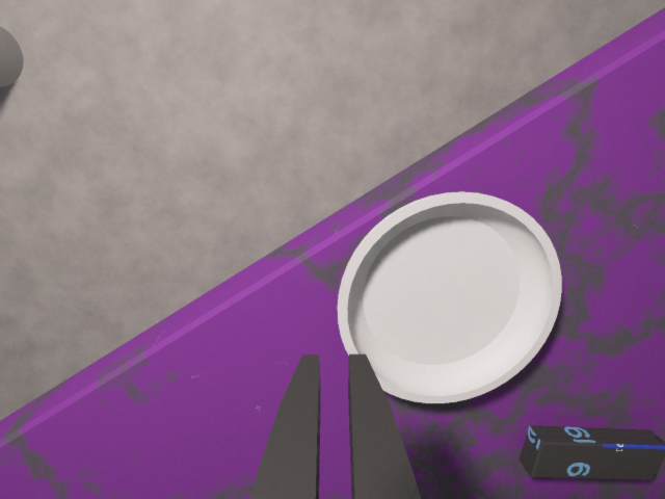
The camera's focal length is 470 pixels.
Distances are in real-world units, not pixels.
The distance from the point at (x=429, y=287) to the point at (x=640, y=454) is 12.6cm.
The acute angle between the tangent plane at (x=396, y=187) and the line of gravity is 0°.
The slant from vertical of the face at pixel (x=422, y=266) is 90°.
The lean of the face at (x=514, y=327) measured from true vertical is 53°.
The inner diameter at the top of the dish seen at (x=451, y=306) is 7.6cm.
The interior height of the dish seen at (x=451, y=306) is 1.0cm.
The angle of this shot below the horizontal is 71°.
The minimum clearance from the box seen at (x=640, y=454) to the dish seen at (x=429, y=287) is 3.9cm.
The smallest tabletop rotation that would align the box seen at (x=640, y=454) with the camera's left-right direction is 7°.
